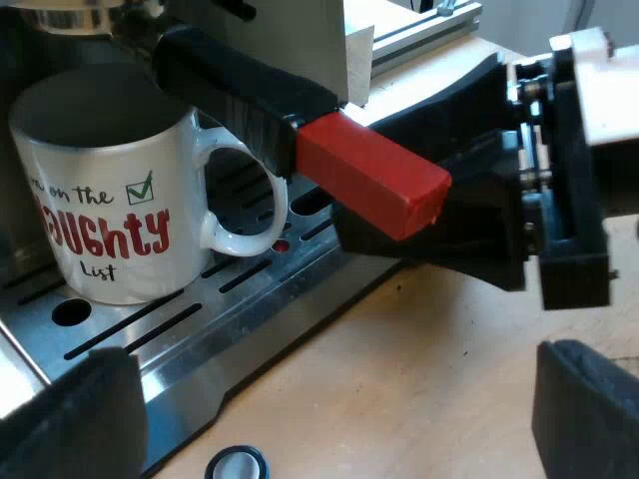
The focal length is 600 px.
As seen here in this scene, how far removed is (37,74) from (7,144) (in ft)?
0.12

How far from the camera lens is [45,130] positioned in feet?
0.89

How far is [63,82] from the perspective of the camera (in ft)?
0.93

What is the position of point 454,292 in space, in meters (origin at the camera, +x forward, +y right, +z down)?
(0.405, 0.085, 0.026)

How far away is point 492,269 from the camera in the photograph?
24.1cm

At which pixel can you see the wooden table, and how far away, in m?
(419, 379), 0.352 m

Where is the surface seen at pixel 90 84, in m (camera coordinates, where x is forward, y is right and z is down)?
(0.292, -0.113, -0.081)

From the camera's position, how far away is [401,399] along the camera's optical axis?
0.34 metres

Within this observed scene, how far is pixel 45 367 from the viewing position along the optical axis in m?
0.28

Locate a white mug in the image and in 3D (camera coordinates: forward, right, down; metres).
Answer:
(110, 220), at (0.271, -0.097, -0.015)

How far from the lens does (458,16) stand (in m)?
0.69

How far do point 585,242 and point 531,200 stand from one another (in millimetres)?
34

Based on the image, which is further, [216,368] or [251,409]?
[251,409]

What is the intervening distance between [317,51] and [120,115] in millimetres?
178

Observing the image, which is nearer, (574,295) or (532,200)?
(574,295)

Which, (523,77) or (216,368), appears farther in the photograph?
(216,368)

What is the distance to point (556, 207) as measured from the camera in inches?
7.47

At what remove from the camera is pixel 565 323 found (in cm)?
39.0

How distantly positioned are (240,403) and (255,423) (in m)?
0.01
